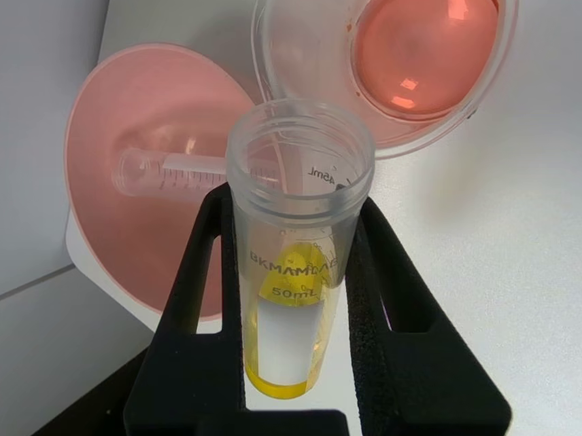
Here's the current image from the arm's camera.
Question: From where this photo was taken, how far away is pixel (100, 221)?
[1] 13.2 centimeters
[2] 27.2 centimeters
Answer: [2] 27.2 centimeters

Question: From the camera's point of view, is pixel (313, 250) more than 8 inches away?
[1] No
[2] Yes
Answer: [1] No

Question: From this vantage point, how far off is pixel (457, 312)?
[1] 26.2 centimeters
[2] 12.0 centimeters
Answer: [1] 26.2 centimeters

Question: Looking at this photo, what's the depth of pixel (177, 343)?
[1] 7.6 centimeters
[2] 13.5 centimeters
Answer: [1] 7.6 centimeters

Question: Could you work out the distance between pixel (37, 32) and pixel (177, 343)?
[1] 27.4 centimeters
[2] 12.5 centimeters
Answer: [1] 27.4 centimeters

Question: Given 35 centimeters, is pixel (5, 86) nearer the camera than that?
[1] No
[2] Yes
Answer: [2] Yes

